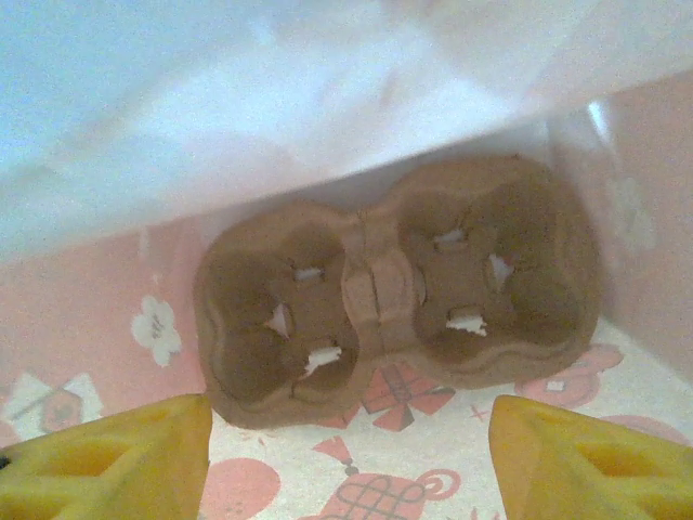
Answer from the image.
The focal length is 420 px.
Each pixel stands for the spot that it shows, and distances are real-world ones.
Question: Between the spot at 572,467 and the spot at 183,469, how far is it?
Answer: 2.6 inches

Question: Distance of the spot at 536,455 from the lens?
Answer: 2.8 inches

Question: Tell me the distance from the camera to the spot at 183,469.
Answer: 3.1 inches

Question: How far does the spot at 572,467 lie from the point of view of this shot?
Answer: 2.4 inches

